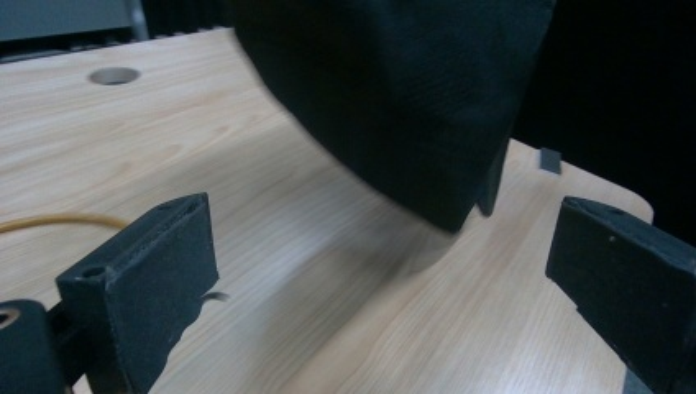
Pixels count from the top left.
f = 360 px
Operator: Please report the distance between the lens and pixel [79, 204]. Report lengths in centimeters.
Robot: 24.4 centimeters.
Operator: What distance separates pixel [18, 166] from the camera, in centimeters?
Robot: 26.5 centimeters.
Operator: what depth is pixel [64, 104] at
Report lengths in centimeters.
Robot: 33.9 centimeters.
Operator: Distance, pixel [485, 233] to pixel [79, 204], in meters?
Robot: 0.293 meters.
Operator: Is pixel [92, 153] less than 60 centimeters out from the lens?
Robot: Yes.
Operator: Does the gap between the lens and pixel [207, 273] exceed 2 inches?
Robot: Yes.
